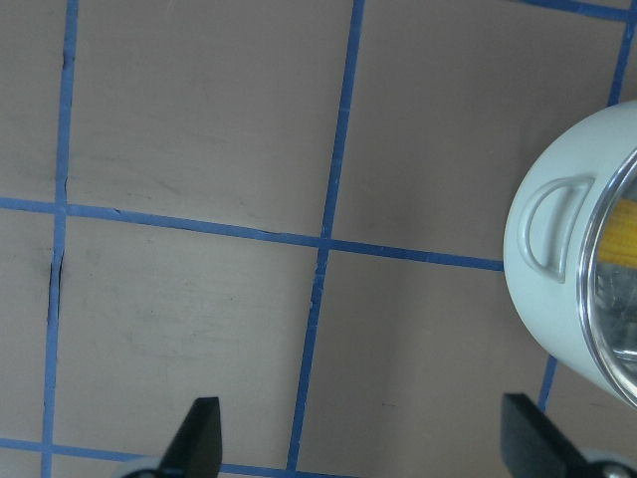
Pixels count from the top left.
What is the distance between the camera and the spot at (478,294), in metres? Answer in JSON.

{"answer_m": 0.438}

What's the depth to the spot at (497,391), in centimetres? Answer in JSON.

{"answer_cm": 45.4}

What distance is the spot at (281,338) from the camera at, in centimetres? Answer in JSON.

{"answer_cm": 43.8}

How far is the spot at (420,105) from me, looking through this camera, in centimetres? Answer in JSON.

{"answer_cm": 41.0}

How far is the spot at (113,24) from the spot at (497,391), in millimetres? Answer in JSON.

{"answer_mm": 488}

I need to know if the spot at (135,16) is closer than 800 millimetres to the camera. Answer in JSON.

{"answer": true}

